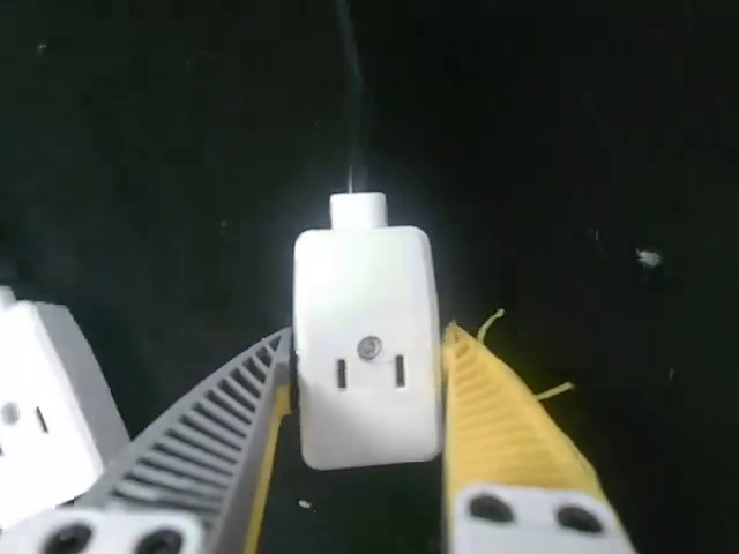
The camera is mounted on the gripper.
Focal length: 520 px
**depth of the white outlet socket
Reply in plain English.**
From the viewpoint of this photo, the white outlet socket is 11.9 centimeters away.

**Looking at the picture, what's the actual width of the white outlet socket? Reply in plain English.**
Edge to edge, the white outlet socket spans 3.2 centimeters.

